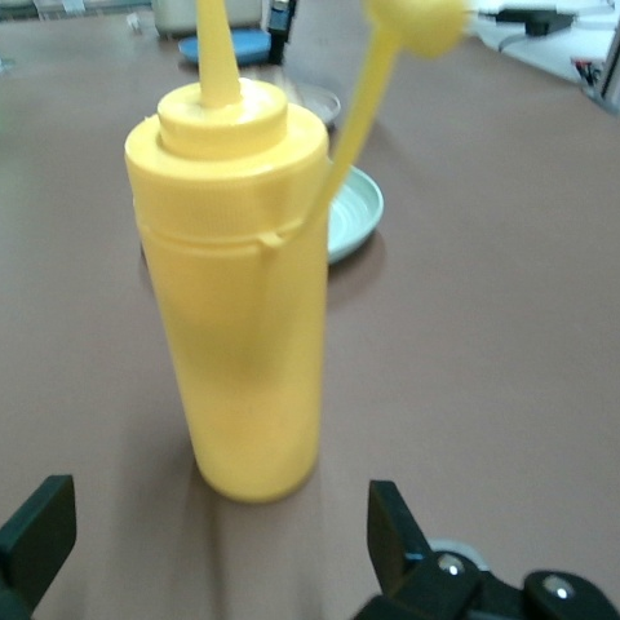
<question>Aligning with the bottle at (237, 296). Lateral correction? Vertical correction?
[1] right by 0.4 cm, up by 6.6 cm
[2] right by 0.4 cm, down by 6.6 cm</question>
<answer>1</answer>
